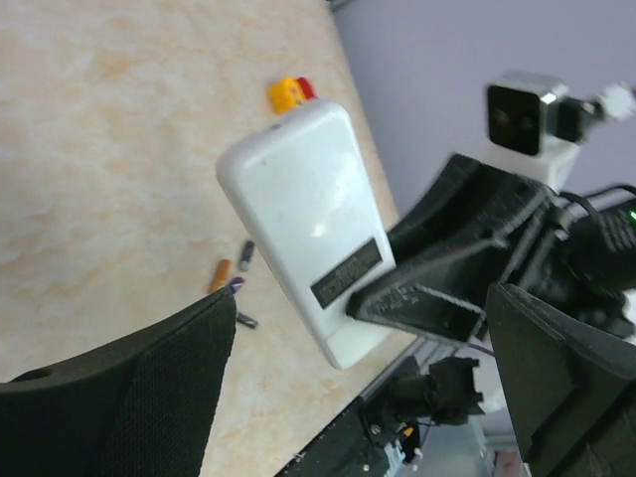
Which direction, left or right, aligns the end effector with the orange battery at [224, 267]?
left

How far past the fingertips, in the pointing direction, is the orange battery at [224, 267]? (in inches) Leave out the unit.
7.6

